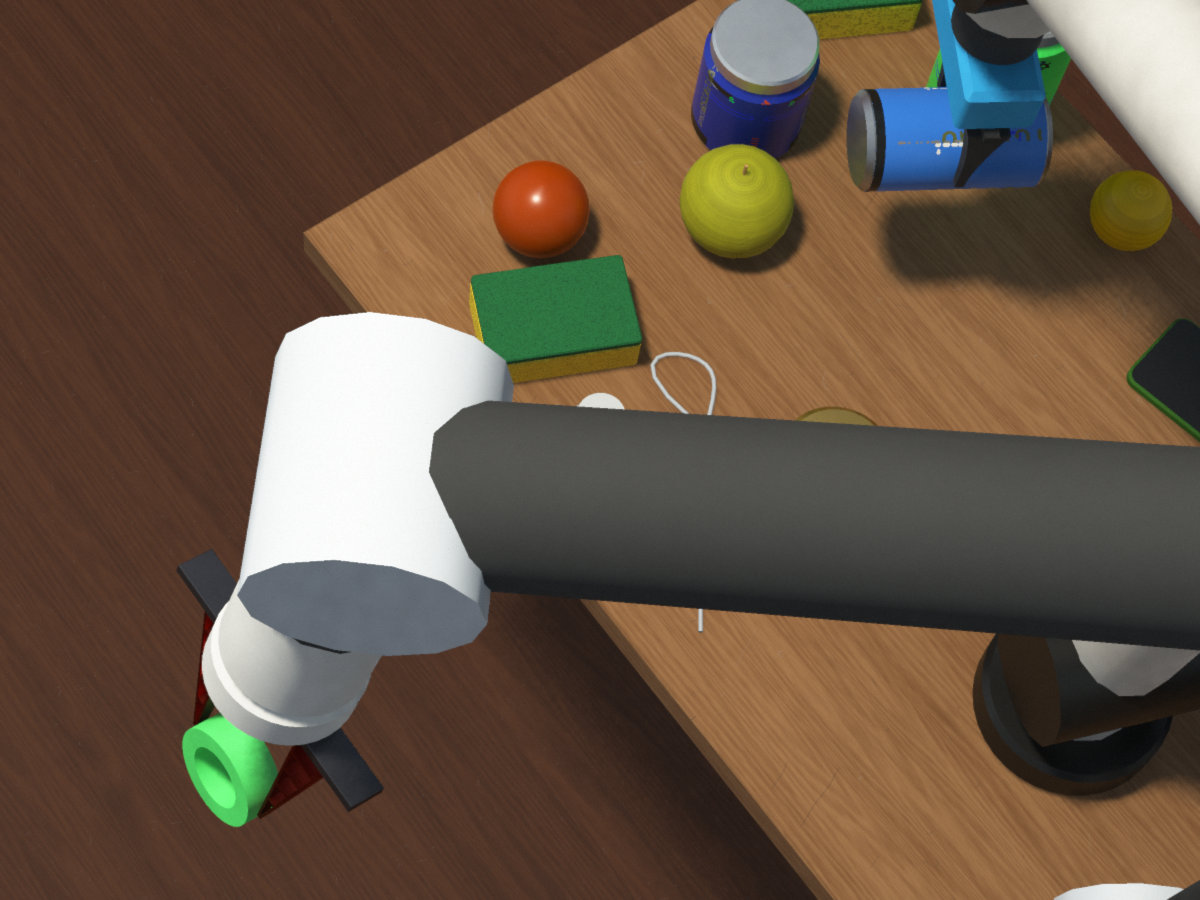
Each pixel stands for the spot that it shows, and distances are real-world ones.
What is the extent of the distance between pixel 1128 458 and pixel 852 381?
825 millimetres

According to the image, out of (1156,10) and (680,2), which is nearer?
(1156,10)

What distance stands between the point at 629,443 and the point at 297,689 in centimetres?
20.6

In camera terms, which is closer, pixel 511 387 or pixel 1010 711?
pixel 511 387

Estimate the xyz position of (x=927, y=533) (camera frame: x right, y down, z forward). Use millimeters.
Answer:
(116, 30, 877)

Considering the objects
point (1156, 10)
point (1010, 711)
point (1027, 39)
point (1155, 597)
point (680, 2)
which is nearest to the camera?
point (1155, 597)

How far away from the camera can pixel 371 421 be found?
3.018ft

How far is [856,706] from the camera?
160.0 centimetres

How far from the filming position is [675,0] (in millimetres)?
2861

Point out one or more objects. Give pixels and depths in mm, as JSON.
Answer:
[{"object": "ball", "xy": [1131, 210], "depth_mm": 1719}]

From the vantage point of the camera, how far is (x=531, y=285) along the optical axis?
1.67m

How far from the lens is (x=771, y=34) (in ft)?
5.56

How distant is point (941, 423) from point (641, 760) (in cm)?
85.9

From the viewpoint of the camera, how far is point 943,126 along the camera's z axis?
62.13 inches

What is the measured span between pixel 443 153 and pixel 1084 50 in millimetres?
588

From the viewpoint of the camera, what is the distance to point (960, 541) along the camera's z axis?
2.867ft

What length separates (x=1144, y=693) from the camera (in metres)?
1.48

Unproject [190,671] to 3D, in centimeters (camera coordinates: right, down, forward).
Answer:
(-40.7, 22.0, 246.3)
